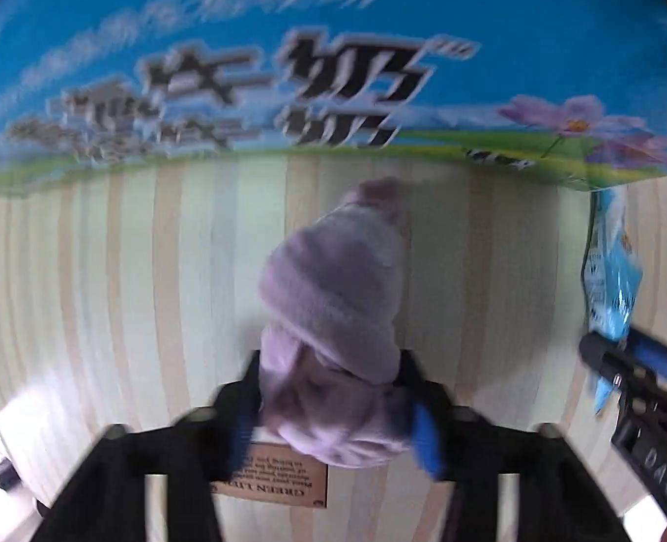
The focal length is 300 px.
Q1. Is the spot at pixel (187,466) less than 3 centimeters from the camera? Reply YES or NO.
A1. NO

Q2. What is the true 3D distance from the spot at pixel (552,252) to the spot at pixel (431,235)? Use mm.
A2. 63 millimeters

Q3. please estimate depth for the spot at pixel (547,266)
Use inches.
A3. 4.5 inches

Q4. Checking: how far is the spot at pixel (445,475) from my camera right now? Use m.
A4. 0.066 meters

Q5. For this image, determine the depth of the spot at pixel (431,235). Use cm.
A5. 11.6 centimeters

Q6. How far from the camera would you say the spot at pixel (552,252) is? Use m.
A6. 0.114 meters

